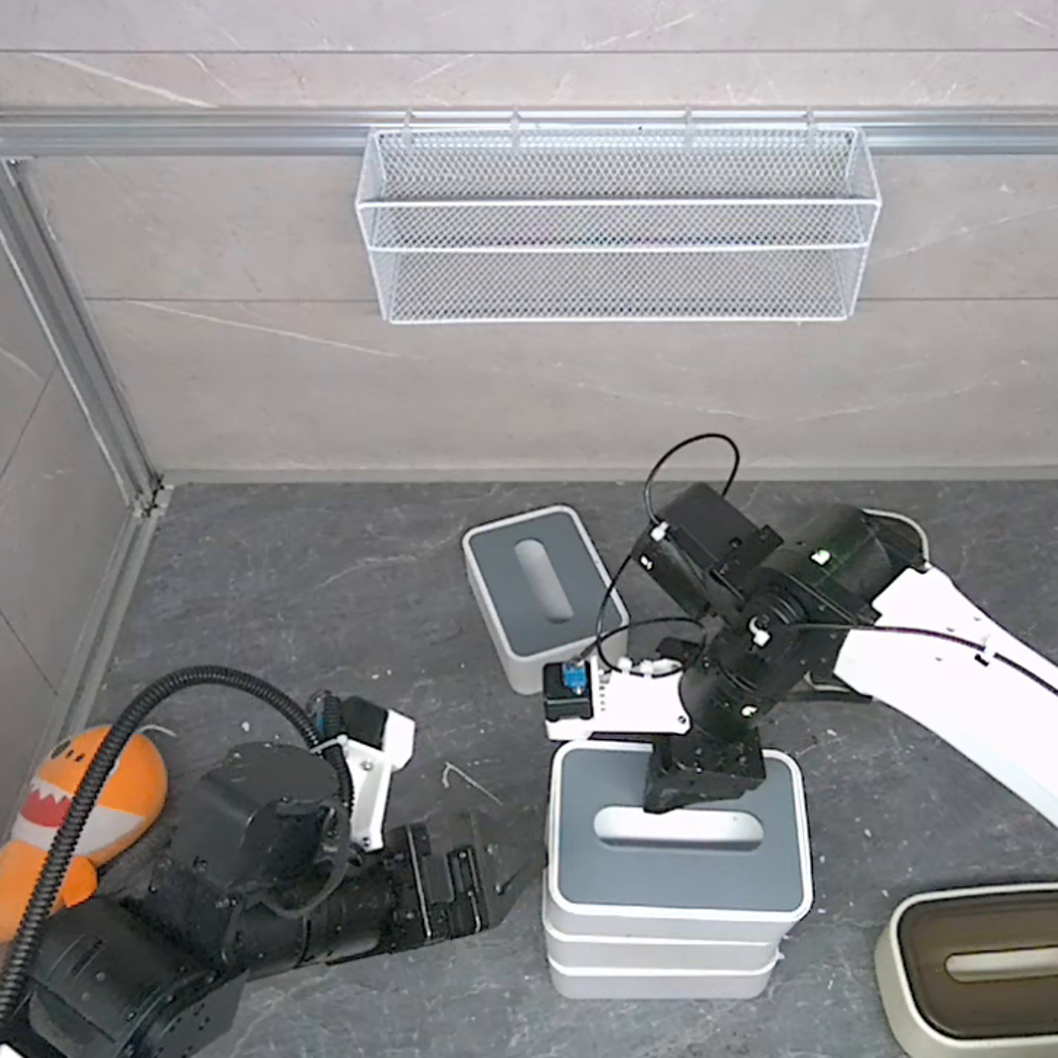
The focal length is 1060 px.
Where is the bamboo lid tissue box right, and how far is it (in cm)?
(570, 945), 80.1 cm
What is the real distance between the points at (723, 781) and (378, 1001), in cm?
38.4
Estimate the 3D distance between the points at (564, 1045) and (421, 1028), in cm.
11.5
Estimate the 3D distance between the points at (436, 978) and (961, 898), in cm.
43.2
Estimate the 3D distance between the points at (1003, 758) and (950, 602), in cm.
8.2
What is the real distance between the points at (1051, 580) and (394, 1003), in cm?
79.0
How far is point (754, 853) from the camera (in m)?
0.740
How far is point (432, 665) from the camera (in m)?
1.069
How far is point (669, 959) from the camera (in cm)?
81.5
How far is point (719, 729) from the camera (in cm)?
66.9
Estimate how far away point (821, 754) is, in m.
1.001
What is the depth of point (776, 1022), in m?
0.849
